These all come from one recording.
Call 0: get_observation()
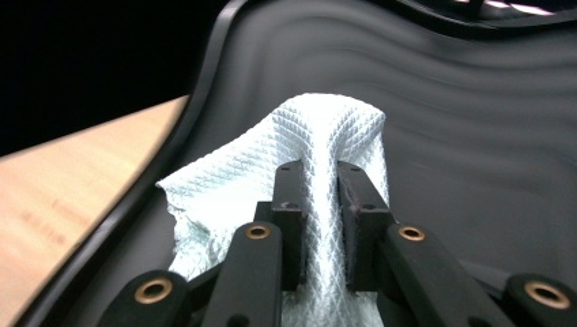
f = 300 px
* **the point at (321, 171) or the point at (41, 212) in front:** the point at (321, 171)
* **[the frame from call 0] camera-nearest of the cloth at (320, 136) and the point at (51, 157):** the cloth at (320, 136)
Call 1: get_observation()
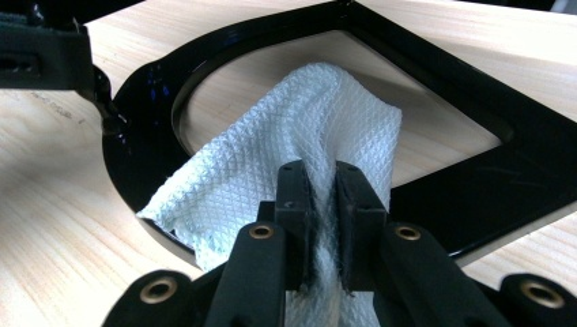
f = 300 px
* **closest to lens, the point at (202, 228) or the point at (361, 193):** the point at (361, 193)
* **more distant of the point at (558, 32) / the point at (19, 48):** the point at (558, 32)
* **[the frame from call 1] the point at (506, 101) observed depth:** 7.1 inches
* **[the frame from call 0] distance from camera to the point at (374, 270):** 2.8 inches
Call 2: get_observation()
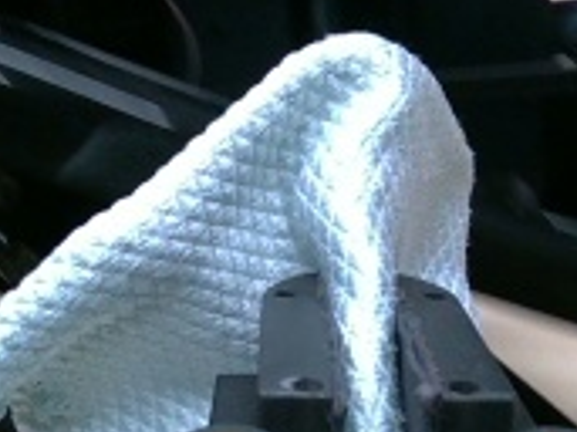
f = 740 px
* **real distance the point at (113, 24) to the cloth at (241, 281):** 58.0 inches
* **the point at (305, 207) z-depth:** 3.4 inches
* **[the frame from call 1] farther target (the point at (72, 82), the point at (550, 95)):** the point at (550, 95)
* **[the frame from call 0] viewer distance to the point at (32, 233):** 10.6 inches
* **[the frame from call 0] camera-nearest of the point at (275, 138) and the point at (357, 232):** the point at (357, 232)
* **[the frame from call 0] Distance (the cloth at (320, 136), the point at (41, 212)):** 13.0 inches
